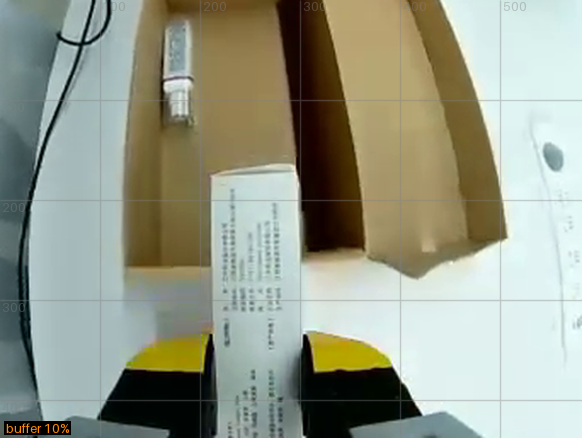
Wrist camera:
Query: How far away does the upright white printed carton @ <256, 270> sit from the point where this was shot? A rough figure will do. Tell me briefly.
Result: 107 millimetres from the camera.
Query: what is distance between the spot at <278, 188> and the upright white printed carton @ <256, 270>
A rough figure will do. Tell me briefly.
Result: Close to 26 millimetres.
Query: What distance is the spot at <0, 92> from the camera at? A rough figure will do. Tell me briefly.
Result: It's about 270 millimetres away.
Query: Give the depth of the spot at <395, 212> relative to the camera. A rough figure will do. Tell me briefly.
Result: It's roughly 246 millimetres from the lens.
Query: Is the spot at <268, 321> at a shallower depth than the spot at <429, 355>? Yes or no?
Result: Yes.
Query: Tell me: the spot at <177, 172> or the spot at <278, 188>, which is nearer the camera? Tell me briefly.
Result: It's the spot at <278, 188>.
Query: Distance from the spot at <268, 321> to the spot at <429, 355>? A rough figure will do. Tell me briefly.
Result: My estimate is 262 millimetres.
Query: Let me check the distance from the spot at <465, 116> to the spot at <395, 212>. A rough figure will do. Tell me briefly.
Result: Around 151 millimetres, point to point.
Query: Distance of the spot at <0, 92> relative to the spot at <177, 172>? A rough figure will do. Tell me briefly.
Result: I'd say 226 millimetres.
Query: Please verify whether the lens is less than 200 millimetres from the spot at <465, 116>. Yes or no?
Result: No.
